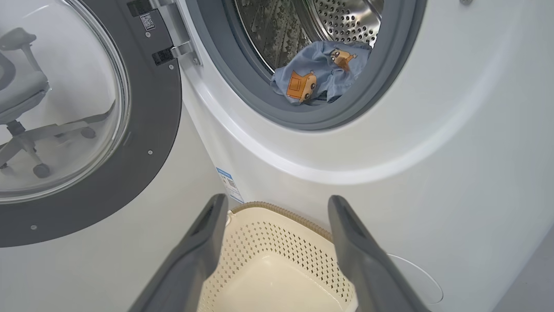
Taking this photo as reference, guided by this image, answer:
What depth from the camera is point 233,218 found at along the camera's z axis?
483 mm

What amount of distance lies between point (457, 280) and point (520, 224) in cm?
11.6

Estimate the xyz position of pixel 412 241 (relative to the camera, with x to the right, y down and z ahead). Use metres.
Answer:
(0.157, 0.099, 0.295)

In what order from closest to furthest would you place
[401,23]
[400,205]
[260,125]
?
[401,23] < [400,205] < [260,125]

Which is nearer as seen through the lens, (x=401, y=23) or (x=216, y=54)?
(x=401, y=23)

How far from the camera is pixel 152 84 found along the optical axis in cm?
41.4

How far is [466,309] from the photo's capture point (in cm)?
29.0

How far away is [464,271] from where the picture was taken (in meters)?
0.263

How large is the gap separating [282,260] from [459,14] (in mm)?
468

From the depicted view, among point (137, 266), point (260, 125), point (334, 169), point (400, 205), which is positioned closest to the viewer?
point (400, 205)

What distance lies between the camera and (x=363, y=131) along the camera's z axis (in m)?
0.284

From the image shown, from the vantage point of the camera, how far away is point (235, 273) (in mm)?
504

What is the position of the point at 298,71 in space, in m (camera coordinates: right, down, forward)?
(0.033, -0.127, 0.381)

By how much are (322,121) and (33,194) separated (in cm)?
46.2

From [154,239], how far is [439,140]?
24.99 inches

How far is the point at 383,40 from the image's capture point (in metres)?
0.213

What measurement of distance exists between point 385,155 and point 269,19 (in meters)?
0.344

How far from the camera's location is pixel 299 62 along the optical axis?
37.6 centimetres

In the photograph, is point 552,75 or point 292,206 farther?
point 292,206

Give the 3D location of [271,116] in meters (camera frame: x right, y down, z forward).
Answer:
(-0.008, -0.061, 0.389)

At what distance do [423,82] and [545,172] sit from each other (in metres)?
0.104

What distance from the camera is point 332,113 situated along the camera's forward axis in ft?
0.977
